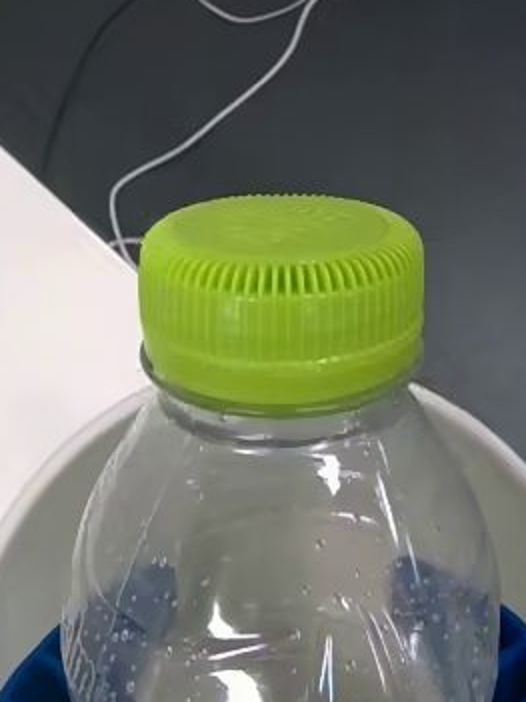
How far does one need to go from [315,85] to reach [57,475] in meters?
1.288

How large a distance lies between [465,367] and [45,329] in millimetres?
844

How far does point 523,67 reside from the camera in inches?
54.64

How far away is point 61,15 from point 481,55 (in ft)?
2.694

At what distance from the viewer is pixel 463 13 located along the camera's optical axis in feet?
4.717

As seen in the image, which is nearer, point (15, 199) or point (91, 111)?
point (15, 199)

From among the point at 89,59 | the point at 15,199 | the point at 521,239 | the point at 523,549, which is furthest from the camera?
the point at 89,59

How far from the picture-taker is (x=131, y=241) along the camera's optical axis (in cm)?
138.4

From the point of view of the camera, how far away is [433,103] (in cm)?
138.8

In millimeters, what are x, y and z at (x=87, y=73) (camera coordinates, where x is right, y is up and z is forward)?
(-336, 533, 1510)

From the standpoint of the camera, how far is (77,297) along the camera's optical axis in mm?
543

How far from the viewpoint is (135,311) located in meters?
0.535

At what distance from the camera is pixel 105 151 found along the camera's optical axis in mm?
1451

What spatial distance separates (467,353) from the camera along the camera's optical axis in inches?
49.01

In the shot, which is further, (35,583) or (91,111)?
(91,111)

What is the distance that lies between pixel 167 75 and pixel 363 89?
14.60 inches

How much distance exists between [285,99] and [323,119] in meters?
0.083

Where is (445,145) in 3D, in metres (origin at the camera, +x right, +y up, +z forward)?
(0.317, 0.360, 1.360)

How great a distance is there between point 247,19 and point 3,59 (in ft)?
1.593

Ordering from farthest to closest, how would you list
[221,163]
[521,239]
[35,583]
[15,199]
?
1. [221,163]
2. [521,239]
3. [15,199]
4. [35,583]

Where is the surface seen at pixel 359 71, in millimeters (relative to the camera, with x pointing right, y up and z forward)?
(176, 513, 1429)

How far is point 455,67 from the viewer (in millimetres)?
1404

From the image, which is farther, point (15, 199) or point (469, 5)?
point (469, 5)
